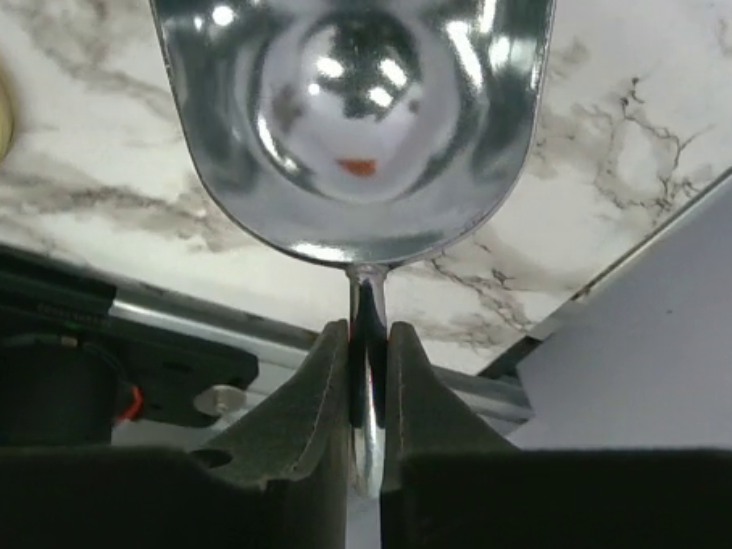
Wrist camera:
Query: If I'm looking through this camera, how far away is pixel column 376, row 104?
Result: 11.6 centimeters
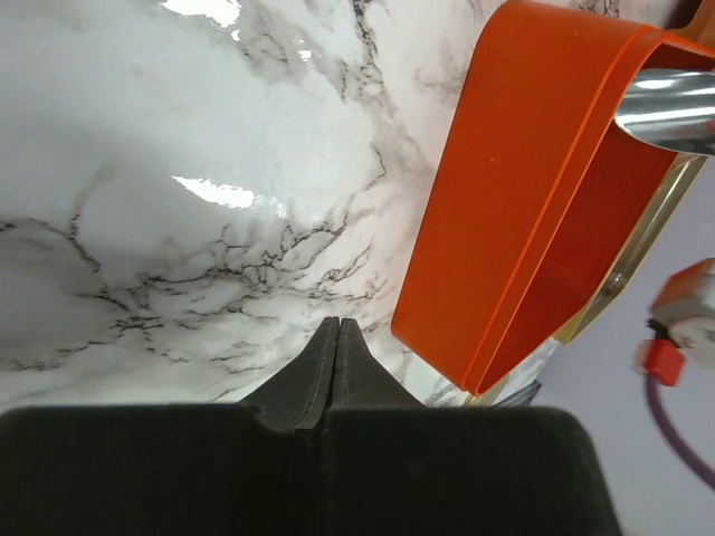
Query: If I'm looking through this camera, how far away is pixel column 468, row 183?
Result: 19.2 centimeters
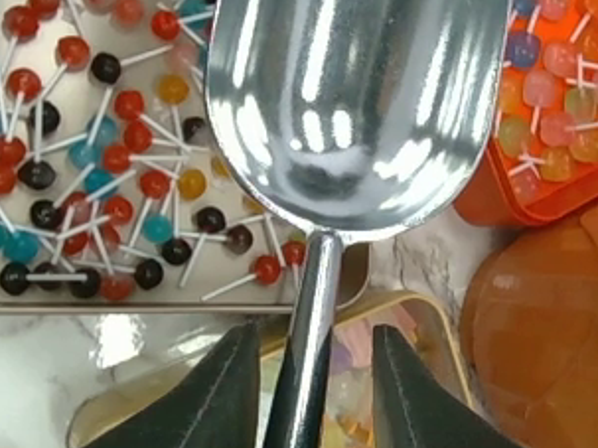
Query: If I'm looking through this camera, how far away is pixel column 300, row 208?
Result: 15.5 centimeters
